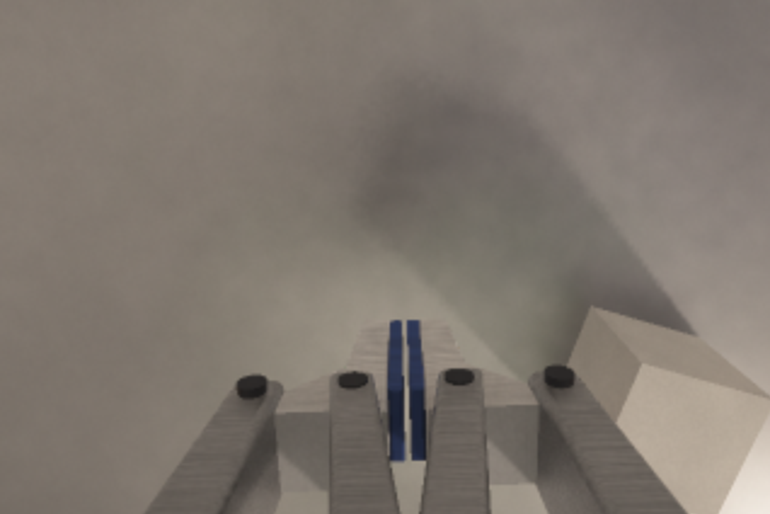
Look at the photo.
TCP lateral offset to the block at (674,403): right 0.062 m
shift to point the jaws at point (1,107): left 0.100 m, then up 0.047 m
fingers to the block at (674,403) forward along the gripper's axis: 0.011 m
gripper-frame vertical shift to the block at (674,403): down 0.019 m
